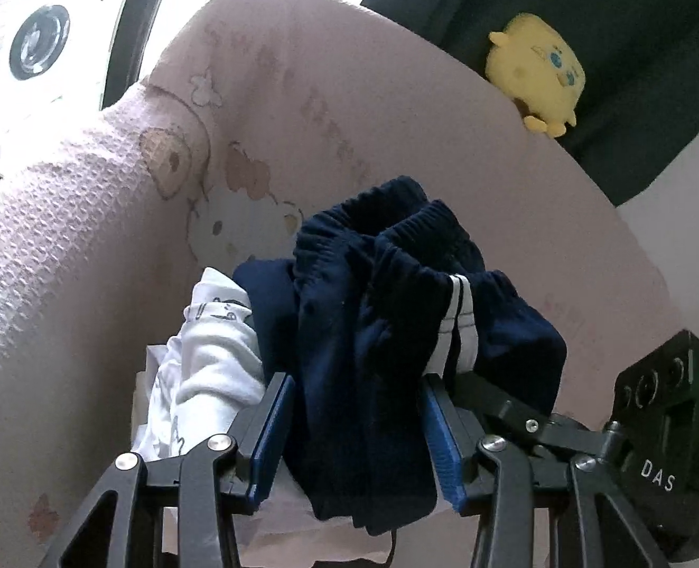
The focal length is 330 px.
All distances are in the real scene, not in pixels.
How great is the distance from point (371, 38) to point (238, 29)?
0.15m

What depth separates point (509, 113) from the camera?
1.100 ft

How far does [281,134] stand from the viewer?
0.33m

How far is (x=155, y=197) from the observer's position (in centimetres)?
21.0

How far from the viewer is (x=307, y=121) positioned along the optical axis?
33.0 cm

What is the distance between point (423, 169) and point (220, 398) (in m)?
0.35

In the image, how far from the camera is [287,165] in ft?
1.14

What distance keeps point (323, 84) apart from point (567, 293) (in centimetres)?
48.4

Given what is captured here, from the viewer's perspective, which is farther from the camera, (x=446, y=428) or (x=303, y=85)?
(x=303, y=85)

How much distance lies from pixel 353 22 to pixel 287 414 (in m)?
0.39

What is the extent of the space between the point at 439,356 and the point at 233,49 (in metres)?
0.35

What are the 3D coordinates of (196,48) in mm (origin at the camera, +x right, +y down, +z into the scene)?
(-159, -245, 242)

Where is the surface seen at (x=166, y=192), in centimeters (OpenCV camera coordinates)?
(-14.6, -7.4, 22.1)

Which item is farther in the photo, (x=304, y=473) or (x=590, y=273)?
(x=590, y=273)

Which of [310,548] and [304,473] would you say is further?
[310,548]

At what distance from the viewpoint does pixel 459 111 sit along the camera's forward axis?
33.7cm

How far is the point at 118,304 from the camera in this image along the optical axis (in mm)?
185

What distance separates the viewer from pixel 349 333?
109 millimetres

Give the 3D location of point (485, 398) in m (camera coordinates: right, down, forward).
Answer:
(0.048, 0.040, 0.102)

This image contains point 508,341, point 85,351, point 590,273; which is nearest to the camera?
point 508,341

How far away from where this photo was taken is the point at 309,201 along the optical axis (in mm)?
368

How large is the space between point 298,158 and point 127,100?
20.1 cm

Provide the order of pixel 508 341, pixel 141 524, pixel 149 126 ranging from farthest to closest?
1. pixel 149 126
2. pixel 508 341
3. pixel 141 524
